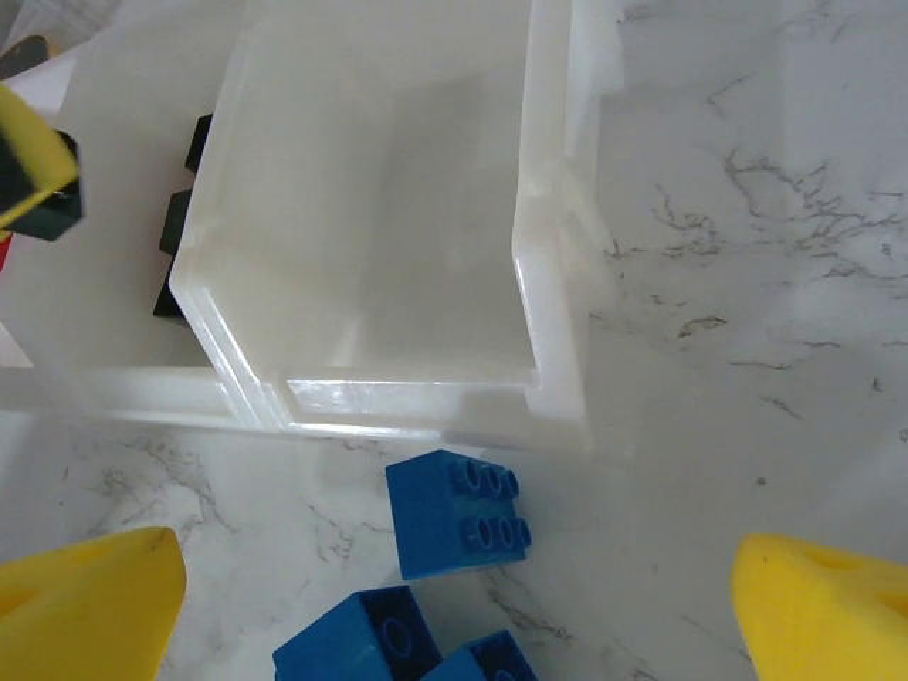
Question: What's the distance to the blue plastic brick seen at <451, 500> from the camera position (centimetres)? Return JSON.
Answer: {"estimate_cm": 15.3}

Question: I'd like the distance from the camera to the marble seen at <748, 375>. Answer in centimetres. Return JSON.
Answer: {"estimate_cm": 16.9}

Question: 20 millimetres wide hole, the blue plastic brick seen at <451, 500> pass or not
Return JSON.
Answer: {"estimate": false}

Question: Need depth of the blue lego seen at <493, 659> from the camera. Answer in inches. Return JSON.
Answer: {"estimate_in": 6.4}

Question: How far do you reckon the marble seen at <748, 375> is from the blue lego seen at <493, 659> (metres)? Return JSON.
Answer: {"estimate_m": 0.114}

